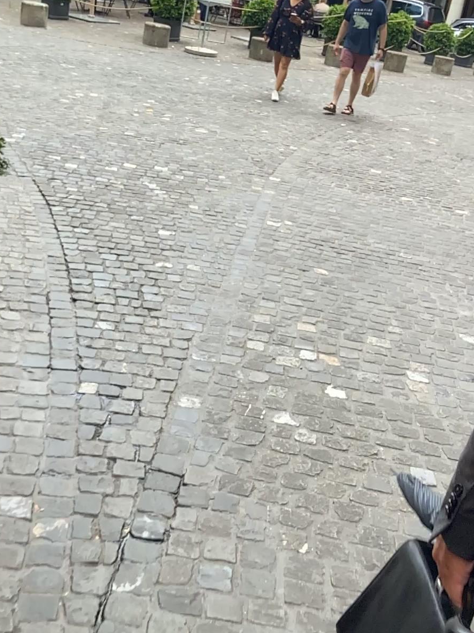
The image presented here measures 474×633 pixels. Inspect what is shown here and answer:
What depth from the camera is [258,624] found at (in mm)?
2011

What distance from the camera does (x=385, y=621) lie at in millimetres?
1154

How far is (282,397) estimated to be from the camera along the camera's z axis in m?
3.19

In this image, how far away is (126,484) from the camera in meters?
2.48

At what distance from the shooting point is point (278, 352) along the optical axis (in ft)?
11.8

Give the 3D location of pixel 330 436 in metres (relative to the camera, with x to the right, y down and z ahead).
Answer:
(0.32, 0.41, 2.96)

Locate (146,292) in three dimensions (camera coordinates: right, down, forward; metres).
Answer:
(-0.42, -0.11, 4.00)

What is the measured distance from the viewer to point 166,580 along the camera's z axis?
2.11 metres

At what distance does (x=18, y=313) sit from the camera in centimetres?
350

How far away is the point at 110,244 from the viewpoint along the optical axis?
4598mm

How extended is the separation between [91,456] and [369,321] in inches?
76.5

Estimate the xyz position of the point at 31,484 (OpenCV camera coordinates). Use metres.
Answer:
(-0.57, 0.47, 2.38)

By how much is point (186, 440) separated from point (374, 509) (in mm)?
627

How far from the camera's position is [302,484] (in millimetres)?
2629
